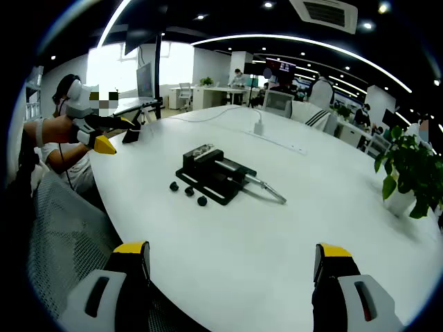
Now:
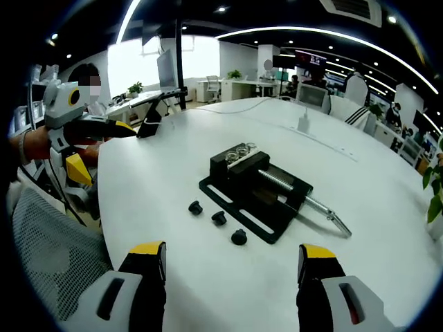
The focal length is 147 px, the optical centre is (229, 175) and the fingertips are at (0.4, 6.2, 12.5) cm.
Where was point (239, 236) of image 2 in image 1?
[202, 199]
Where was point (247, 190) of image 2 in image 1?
[208, 174]
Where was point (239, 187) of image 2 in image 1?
[202, 172]
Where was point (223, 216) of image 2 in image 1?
[192, 189]
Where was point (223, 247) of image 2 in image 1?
[191, 208]
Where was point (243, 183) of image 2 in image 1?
[204, 169]
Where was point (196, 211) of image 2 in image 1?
[174, 188]
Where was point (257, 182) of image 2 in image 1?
[214, 168]
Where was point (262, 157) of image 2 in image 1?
[218, 152]
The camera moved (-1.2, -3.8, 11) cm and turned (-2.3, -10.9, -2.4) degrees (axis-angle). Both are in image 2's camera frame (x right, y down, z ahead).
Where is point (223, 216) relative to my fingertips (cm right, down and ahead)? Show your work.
Match in image 1: (192, 189)
Lens distortion: small
Without the rotation = (192, 189) rotated by (2.3, 10.9, 2.4) degrees = (220, 182)
Parallax in y = 182 - 216 = -34 px
Pixels from centre = 182 - 175 = 7 px
Depth = (focal length * move down - pixels from centre * move ahead) / parallax = (147 * (-3.8) - 7 * 11) / (-34) = (-558.6 - 77) / (-34) = -635.6 / (-34) = 18.7 cm
Right of the camera = (x - centre x) * depth / focal length = (223 - 229) * 18.7 / 147 = -0.8 cm
Down from the camera = (y - centre y) * depth / focal length = (216 - 175) * 18.7 / 147 = 5.2 cm
From the fingertips = (right, down, depth) - fingertips = (-0.8, 5.2, 18.7) - (0.4, 6.2, 12.5) = (-1.2, -1.0, 6.2) cm
Between the fingers? no
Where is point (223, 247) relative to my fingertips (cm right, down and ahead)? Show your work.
Match in image 1: (191, 208)
Lens distortion: too large to triangulate
Depth by eye ~ 15.9 cm
Right of the camera ~ -0.6 cm
Down from the camera ~ 8.5 cm
From the fingertips = (right, down, depth) - fingertips = (-0.6, 8.5, 15.9) - (0.4, 6.2, 12.5) = (-1.0, 2.3, 3.4) cm
Between the fingers? no
